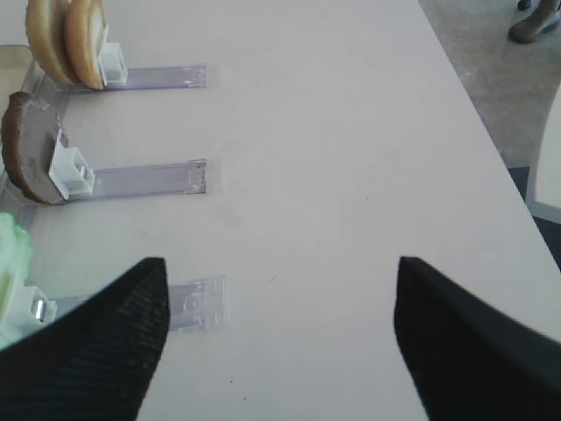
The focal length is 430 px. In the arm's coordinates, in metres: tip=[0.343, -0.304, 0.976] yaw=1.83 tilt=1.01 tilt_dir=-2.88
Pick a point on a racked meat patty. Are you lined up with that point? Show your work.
Racked meat patty: at (25, 162)
Going straight down, the gripper lands at: (280, 414)
Error right in the image ≈ -0.187 m
Error up in the image ≈ 0.154 m
Image right, in the arm's axes = (cos(yaw), sin(yaw)) = (cos(1.83), sin(1.83)) = (-0.256, 0.967)
Image up, in the arm's axes = (-sin(yaw), cos(yaw)) = (-0.967, -0.256)
Move = error right * image right + error up * image up = -0.187 * (-0.256, 0.967) + 0.154 * (-0.967, -0.256) = (-0.101, -0.220) m
Goal = tip + move = (0.343, -0.304) + (-0.101, -0.220) = (0.242, -0.524) m
Distance to move = sqrt((-0.101)^2 + (-0.220)^2) = 0.242 m
Lined up (within 0.02 m)? 0.242 >= 0.02, so no
